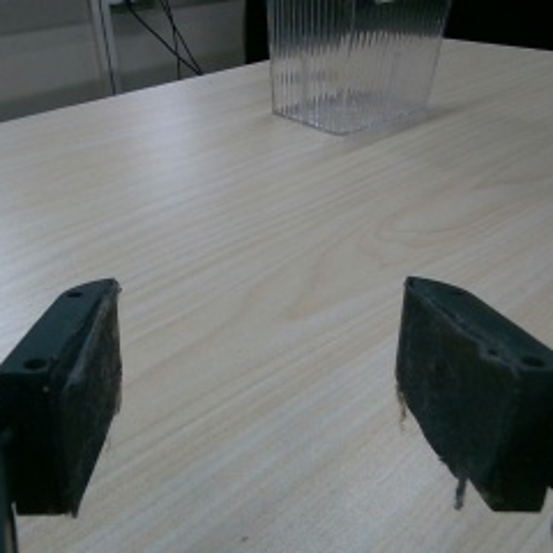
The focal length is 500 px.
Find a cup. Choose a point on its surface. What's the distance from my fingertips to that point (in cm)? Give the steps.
Where the fingertips would meet: at (263, 309), depth ≈ 11.4 cm
Cup: at (355, 63), depth ≈ 32.4 cm
Ahead = object depth - fingertip depth = 32.4 - 11.4 = 21.0 cm
Right of the fingertips ≈ 7.8 cm
Down from the fingertips ≈ -14.6 cm
Distance = √(ahead² + right² + down²) = √(21.0² + 7.8² + (-14.6)²) = 26.7 cm
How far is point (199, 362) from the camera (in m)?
0.179
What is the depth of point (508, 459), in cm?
7.1
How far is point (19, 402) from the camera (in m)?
0.066
